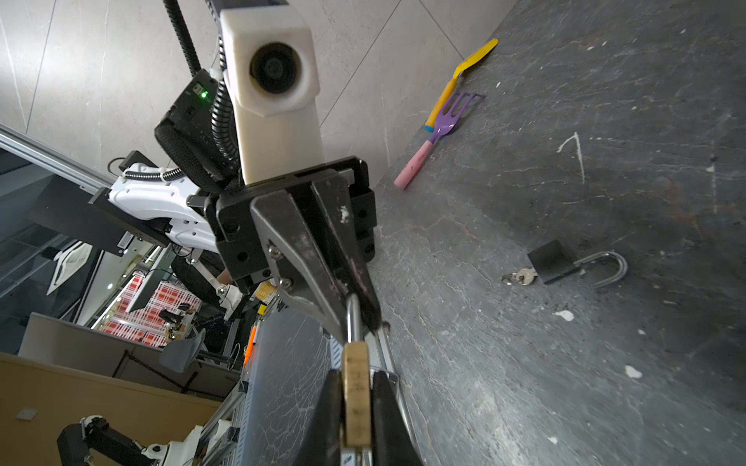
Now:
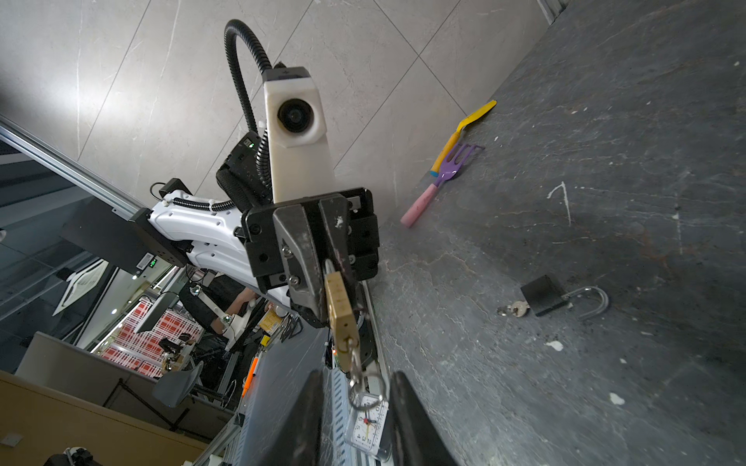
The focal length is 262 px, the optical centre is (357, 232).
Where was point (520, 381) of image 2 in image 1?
[526, 352]
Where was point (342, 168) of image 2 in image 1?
[328, 127]
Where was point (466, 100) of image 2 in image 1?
[463, 40]
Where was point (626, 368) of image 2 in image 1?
[645, 339]
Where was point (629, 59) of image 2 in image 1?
out of view
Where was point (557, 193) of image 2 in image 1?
[569, 145]
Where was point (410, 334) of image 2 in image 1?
[408, 303]
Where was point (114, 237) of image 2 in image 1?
[86, 217]
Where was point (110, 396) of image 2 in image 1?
[118, 367]
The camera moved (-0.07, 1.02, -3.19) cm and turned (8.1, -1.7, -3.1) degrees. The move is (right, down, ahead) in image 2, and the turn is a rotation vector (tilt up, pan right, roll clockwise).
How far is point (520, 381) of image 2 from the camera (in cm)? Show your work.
In image 1: (526, 352)
Lens distortion: small, but non-square pixels can throw off triangulation
Estimated depth ≈ 24.5 cm
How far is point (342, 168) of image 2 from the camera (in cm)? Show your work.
In image 1: (328, 127)
Lens distortion: small
With the camera's turn undone = (328, 127) rotated by (-8.1, 1.7, 3.1) degrees = (341, 167)
Shift in x = 341 − 342 = -1 px, too small to triangulate
Estimated depth ≈ 72.5 cm
